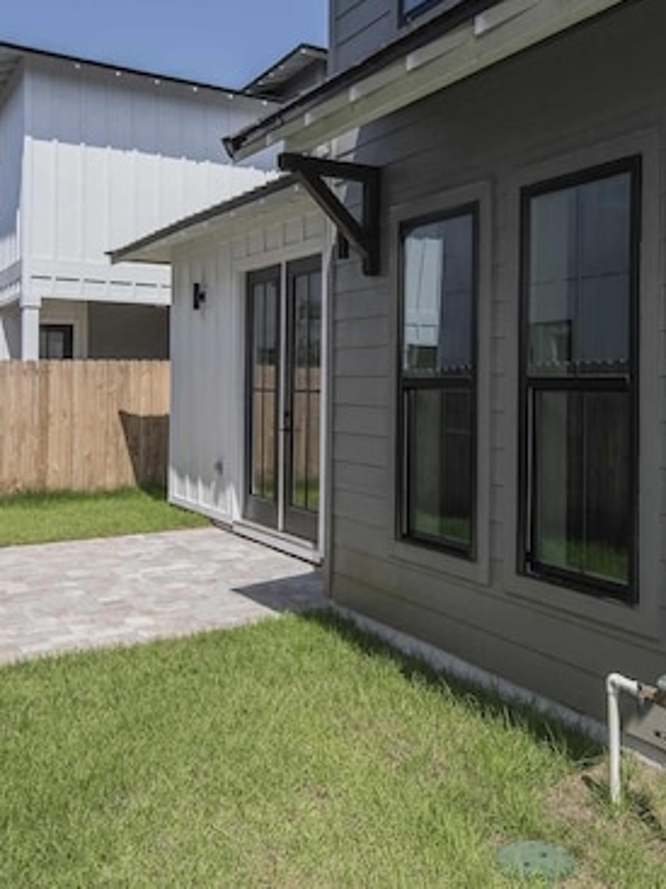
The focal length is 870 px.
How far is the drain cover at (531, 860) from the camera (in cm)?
256.1
